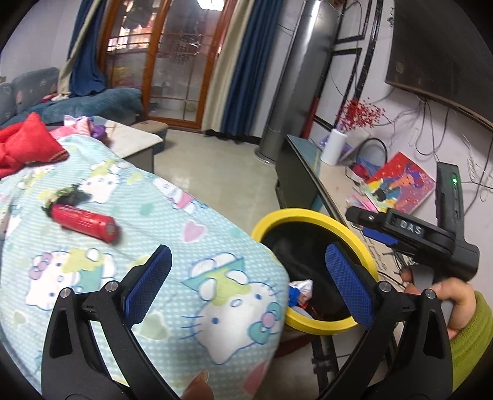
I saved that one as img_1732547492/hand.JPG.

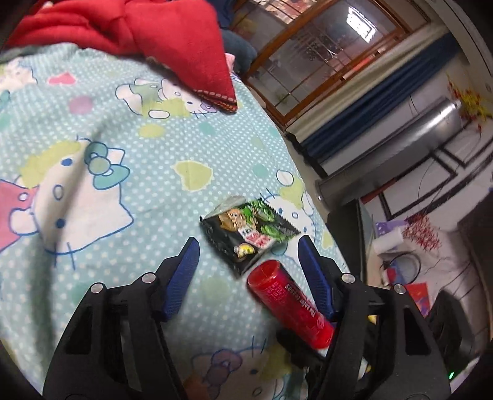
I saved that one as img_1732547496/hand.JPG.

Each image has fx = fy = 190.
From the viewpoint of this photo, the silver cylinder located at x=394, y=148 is 1251 mm away.
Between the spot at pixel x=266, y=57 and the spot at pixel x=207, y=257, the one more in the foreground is the spot at pixel x=207, y=257.
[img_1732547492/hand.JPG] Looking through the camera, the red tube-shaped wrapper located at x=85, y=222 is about 151 mm away.
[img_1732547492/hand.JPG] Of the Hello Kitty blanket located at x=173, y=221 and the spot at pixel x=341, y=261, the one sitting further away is the Hello Kitty blanket located at x=173, y=221.
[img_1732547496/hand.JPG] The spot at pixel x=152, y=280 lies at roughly 71 mm from the camera.
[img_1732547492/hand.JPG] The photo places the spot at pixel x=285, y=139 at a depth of 1237 mm.
